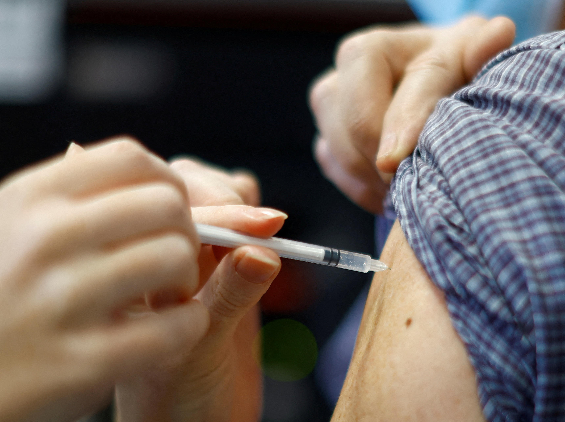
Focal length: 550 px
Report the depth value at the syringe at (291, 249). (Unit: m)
0.200 meters, roughly.

